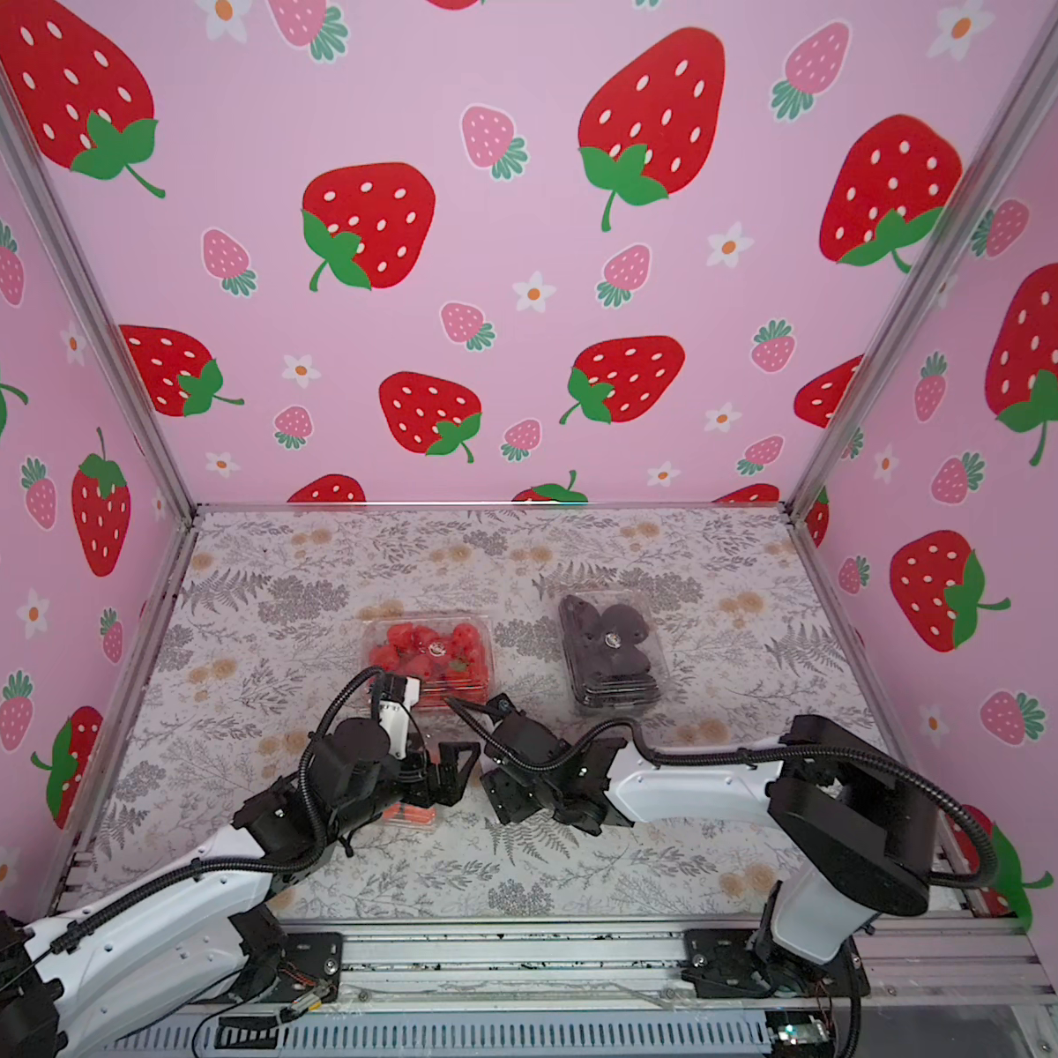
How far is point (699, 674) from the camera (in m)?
1.01
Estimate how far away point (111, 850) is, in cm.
84.5
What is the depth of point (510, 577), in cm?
113.7
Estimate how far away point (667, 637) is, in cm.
105.6
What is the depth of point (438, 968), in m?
0.77
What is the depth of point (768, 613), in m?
1.09
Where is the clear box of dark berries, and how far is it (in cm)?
(614, 662), 95.6 cm
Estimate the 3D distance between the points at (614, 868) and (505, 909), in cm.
15.1
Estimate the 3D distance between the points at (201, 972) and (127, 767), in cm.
41.5
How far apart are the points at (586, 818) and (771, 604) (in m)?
0.64
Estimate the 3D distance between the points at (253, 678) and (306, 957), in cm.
40.5
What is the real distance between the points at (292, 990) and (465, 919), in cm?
21.5
